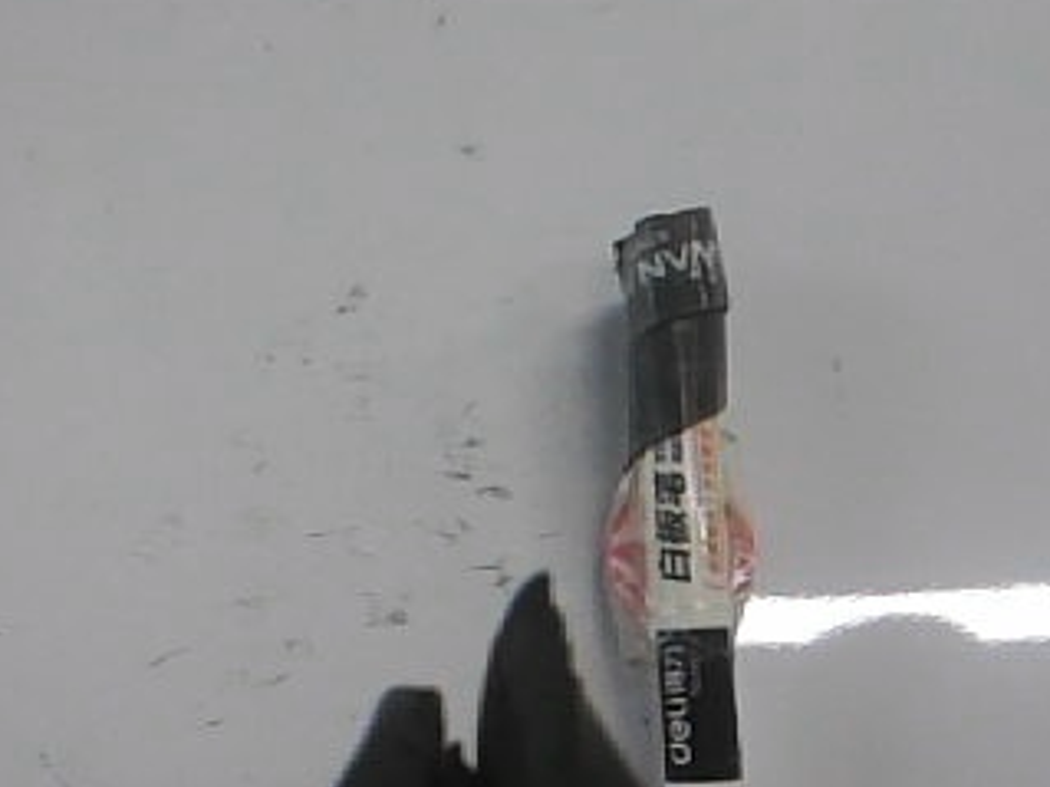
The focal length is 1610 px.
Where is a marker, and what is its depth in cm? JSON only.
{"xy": [679, 551], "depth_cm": 30.1}
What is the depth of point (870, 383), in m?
0.33
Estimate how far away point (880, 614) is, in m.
0.32
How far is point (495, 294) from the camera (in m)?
0.34
